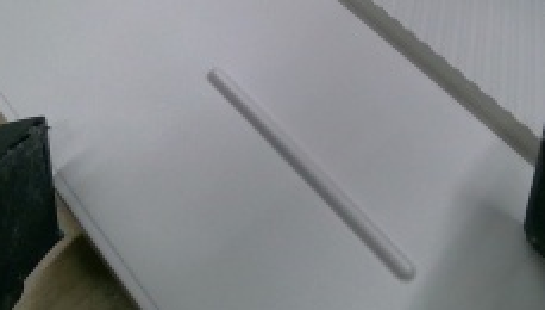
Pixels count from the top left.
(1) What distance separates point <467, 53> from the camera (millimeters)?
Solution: It's 119 millimeters away.
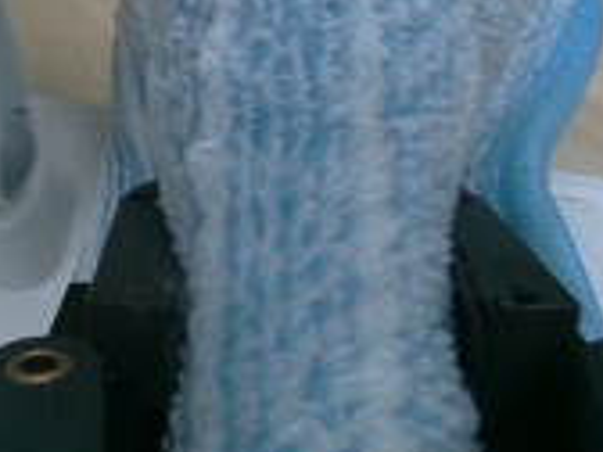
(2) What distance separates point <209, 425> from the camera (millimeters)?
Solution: It's 70 millimeters away.
